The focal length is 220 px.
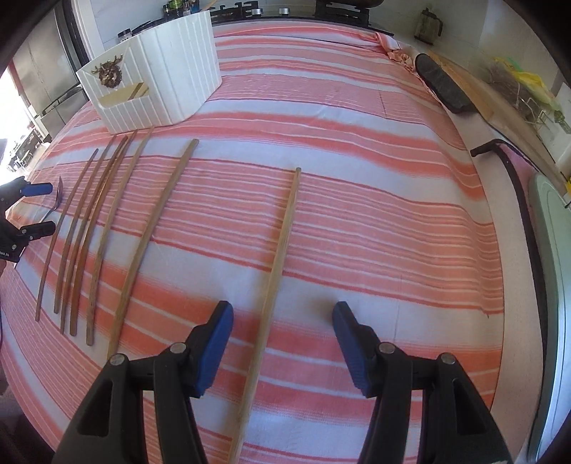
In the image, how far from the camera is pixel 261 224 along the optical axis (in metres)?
0.14

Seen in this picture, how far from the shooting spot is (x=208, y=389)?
10.2 cm

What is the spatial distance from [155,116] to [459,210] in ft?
1.05

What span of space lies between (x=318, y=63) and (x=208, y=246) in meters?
0.35

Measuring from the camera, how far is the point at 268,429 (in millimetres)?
92

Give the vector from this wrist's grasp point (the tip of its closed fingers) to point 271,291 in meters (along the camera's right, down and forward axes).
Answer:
(-0.007, -0.010, -0.003)

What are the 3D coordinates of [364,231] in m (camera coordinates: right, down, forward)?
(0.056, -0.010, 0.140)

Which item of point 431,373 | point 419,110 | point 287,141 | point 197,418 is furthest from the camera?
point 419,110

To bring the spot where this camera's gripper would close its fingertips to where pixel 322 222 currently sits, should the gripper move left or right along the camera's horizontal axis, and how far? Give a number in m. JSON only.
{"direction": "right", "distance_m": 0.026}

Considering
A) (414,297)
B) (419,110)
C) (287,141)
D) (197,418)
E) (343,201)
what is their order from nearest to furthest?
(197,418) < (414,297) < (343,201) < (287,141) < (419,110)

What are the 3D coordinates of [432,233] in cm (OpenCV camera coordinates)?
(11.3, -1.0, 13.6)

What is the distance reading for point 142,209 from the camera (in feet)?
0.51

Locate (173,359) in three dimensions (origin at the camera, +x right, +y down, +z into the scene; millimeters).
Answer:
(-40, 42, 66)

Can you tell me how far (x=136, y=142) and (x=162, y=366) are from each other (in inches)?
9.68

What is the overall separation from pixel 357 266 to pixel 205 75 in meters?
0.27

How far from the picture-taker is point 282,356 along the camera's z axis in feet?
0.36

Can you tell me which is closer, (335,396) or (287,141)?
(335,396)

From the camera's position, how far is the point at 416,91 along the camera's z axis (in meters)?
0.24

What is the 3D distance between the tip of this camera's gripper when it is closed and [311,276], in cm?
2.5

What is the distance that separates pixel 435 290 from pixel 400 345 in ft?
0.15

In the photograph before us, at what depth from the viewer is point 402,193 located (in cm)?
15.2

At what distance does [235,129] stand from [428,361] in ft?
0.75

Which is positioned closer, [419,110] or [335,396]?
[335,396]

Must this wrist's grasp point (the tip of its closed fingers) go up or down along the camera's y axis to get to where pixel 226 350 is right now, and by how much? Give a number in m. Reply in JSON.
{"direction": "down", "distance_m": 0.023}

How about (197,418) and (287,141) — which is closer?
(197,418)

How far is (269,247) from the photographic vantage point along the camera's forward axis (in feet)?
0.45

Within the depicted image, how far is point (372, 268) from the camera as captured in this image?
0.425 ft
